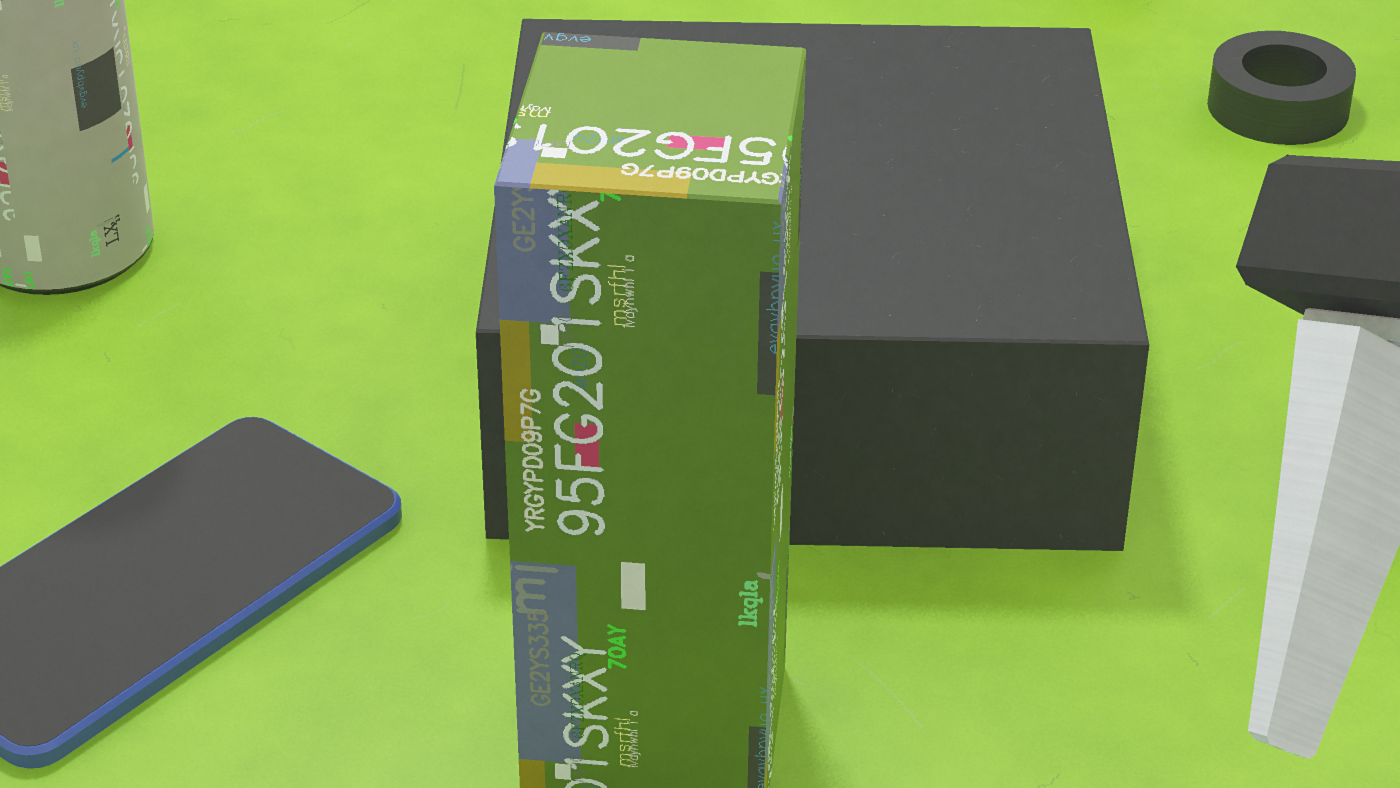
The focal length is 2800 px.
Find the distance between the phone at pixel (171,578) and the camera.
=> Maybe 32.8 inches.
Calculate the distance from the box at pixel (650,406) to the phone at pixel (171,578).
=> Approximately 8.7 inches.
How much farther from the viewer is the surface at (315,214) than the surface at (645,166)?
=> The surface at (315,214) is farther by 14.3 inches.
